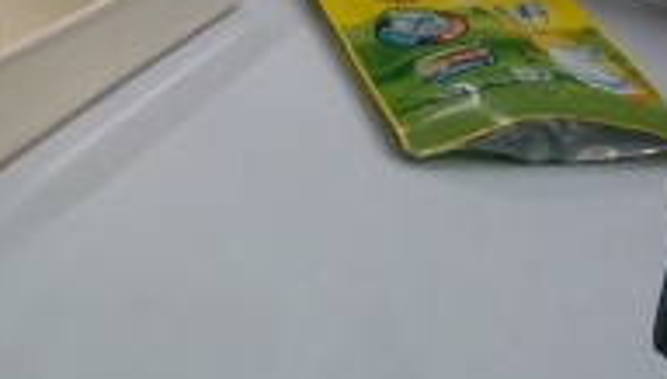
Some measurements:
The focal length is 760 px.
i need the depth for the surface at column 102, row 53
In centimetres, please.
The surface at column 102, row 53 has a depth from the camera of 27.0 cm.

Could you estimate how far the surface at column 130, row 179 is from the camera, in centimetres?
Seen from the camera, the surface at column 130, row 179 lies at a depth of 26.1 cm.

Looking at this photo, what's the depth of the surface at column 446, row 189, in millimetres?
Seen from the camera, the surface at column 446, row 189 lies at a depth of 303 mm.

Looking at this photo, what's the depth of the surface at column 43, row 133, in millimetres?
From where the picture was taken, the surface at column 43, row 133 is about 267 mm away.

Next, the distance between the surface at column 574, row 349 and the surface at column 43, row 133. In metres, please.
The segment joining the surface at column 574, row 349 and the surface at column 43, row 133 has a length of 0.197 m.

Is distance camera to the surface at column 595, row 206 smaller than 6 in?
no

